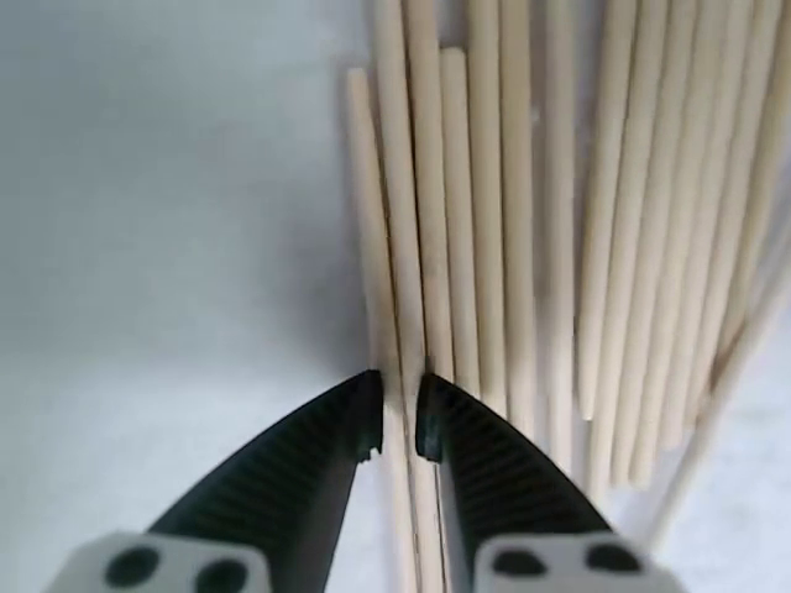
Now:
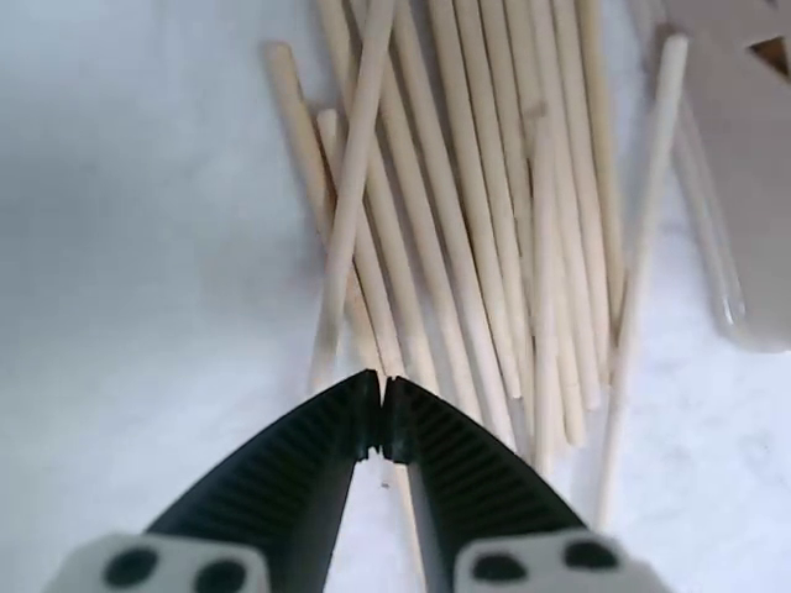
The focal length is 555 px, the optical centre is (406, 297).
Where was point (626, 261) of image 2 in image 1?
[750, 295]
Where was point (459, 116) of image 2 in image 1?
[608, 93]
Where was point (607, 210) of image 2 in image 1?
[747, 234]
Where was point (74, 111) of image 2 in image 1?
out of view
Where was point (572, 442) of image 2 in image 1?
[639, 481]
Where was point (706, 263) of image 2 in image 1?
out of view
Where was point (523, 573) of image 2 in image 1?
on the gripper
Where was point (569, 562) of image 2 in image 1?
on the gripper
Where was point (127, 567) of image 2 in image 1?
on the gripper
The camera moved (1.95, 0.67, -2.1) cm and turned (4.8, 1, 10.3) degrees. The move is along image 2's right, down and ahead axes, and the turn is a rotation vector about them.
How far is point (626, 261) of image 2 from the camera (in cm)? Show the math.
In image 1: (750, 295)
Lens distortion: small
With the camera's turn undone = (750, 295) rotated by (-4.8, -1, -10.3) degrees = (735, 281)
Shift in x = 735 - 626 = 109 px
Pixels from centre = 735 - 406 = 329 px
Depth = (focal length · move right - pixels from centre · move ahead) / shift = (555 · 1.95 - 329 · (-2.1)) / 109 = (1082.25 - (-690.9)) / 109 = 1773.15 / 109 = 16.3 cm
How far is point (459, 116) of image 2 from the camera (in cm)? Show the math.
In image 1: (608, 93)
Lens distortion: small
With the camera's turn undone = (608, 93) rotated by (-4.8, -1, -10.3) degrees = (557, 115)
Shift in x = 557 - 459 = 98 px
Pixels from centre = 557 - 406 = 151 px
Depth = (focal length · move right - pixels from centre · move ahead) / shift = (555 · 1.95 - 151 · (-2.1)) / 98 = (1082.25 - (-317.1)) / 98 = 1399.35 / 98 = 14.3 cm
